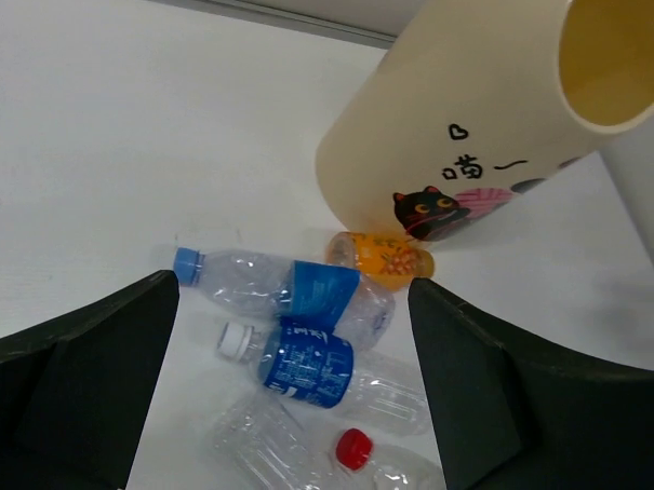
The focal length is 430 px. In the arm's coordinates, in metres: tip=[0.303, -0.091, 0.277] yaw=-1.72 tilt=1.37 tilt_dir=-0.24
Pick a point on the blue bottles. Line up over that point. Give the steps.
Blue bottles: pixel (308, 327)
Going straight down, the gripper lands at: (177, 381)
Offset right in the image ≈ 0.104 m
Offset up in the image ≈ 0.048 m
Image right, in the arm's axes = (cos(yaw), sin(yaw)) = (cos(-1.72), sin(-1.72)) = (-0.149, -0.989)
Image up, in the arm's axes = (-sin(yaw), cos(yaw)) = (0.989, -0.149)
Move = offset right · image right + offset up · image up = 0.104 · (-0.149, -0.989) + 0.048 · (0.989, -0.149) = (0.032, -0.110) m
New position = tip + move = (0.303, -0.091) + (0.032, -0.110) = (0.335, -0.201) m
Length of the move = √(0.032² + (-0.110)²) = 0.115 m
Lined up already (within 0.02 m)? 0.115 ≥ 0.02, so no
